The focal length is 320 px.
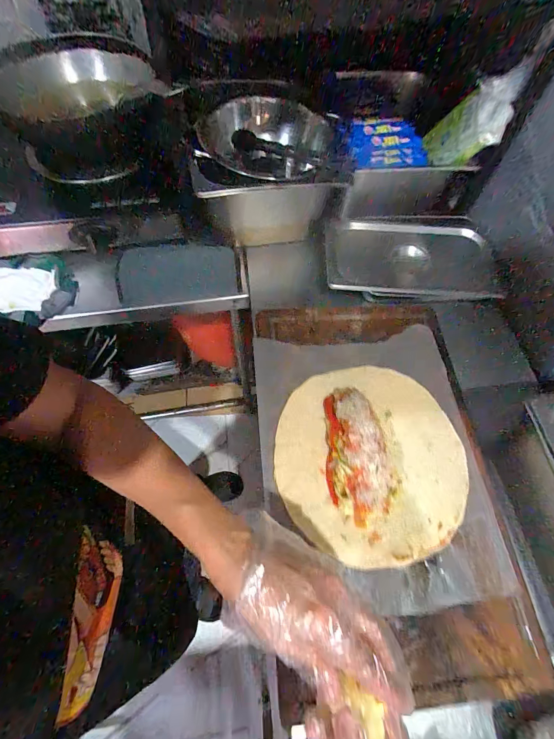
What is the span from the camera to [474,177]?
588 mm

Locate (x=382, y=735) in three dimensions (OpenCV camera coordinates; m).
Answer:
(0.074, 0.256, 0.226)

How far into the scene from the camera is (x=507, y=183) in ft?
1.868

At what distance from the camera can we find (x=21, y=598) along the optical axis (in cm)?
24.3

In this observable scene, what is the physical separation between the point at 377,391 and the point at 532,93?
0.501m

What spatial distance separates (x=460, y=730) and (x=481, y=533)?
20.9 centimetres

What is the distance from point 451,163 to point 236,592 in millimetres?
732

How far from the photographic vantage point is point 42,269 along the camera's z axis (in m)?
0.593

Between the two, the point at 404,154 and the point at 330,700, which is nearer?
the point at 330,700

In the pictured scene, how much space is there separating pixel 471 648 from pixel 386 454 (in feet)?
0.739

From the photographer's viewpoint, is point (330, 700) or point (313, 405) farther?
point (313, 405)

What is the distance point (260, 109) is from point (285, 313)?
0.399 meters

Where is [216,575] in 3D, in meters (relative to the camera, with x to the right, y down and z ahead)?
(-0.046, 0.156, 0.245)

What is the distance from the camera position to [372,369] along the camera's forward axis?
1.610 feet

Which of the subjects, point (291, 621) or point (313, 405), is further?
point (313, 405)

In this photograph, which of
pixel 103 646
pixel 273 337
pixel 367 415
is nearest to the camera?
pixel 103 646

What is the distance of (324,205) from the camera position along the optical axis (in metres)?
0.574

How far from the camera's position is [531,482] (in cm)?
46.1

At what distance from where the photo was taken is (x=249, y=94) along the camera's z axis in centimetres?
56.1

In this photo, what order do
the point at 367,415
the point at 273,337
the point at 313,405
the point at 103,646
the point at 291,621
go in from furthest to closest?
the point at 273,337 > the point at 313,405 > the point at 367,415 > the point at 103,646 > the point at 291,621

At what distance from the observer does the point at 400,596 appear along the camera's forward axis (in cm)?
37.7

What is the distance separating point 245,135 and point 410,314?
42.9 centimetres

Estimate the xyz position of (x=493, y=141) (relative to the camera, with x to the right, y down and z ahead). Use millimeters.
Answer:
(362, -382, 540)
